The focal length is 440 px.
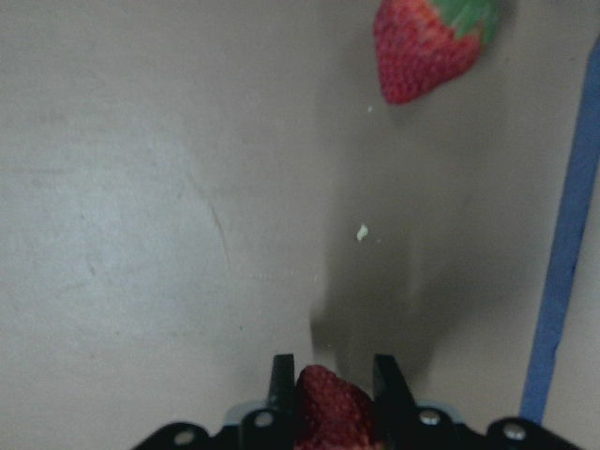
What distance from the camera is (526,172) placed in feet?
0.484

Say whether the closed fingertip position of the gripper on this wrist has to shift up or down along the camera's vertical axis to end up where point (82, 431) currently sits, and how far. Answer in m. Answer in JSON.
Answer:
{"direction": "down", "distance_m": 0.031}

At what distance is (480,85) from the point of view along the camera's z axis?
0.140 meters

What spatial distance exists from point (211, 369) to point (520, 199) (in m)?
0.133

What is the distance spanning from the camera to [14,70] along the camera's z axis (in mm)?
146

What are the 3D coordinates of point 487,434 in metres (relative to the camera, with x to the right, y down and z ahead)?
(0.045, 0.051, 0.105)

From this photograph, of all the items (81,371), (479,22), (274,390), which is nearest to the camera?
(479,22)

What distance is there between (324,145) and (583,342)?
0.123 meters

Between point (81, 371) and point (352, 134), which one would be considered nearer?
point (352, 134)

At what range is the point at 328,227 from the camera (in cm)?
15.6

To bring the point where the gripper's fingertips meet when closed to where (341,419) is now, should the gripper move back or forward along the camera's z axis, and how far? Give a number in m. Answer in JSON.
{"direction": "back", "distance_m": 0.030}

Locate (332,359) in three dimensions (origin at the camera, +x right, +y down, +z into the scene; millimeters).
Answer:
(12, 52, 171)

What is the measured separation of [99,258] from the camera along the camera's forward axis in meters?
0.164

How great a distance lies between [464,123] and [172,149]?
99 mm

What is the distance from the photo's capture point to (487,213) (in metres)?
0.152

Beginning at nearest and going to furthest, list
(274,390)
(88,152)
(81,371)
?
1. (274,390)
2. (88,152)
3. (81,371)

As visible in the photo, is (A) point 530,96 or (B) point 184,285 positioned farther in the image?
(B) point 184,285

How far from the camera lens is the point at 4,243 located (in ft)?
0.537

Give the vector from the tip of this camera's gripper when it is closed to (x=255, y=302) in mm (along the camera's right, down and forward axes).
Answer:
(-30, -29, 6)

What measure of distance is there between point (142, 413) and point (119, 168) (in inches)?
4.09

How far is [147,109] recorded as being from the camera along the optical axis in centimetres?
14.7

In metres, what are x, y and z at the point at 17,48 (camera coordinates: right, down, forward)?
(-0.094, -0.059, 0.144)

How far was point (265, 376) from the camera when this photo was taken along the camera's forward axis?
175 mm

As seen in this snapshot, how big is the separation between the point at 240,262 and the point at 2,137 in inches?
3.71

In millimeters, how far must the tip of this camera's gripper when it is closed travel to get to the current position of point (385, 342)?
25

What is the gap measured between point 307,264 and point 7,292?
0.388 ft
